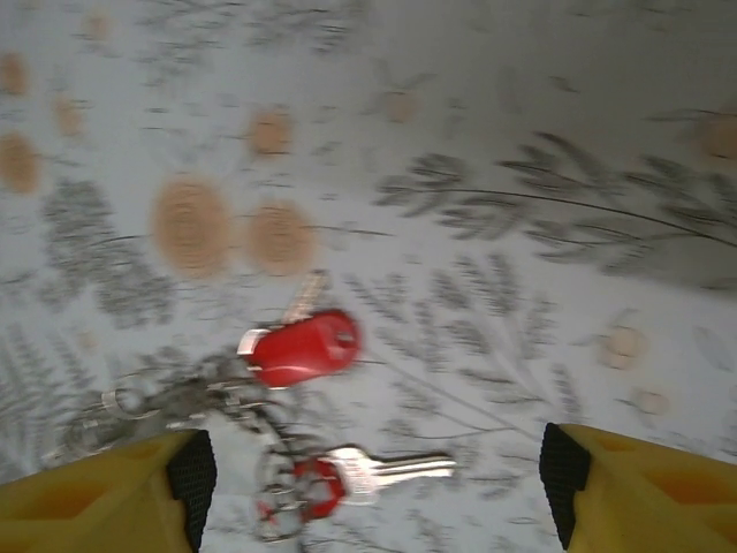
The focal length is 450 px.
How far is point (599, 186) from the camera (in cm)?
12.7
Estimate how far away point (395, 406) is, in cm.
16.5
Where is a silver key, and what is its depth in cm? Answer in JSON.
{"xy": [364, 475], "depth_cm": 17.7}
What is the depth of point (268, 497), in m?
0.20
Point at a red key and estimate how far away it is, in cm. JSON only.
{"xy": [311, 348], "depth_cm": 16.8}
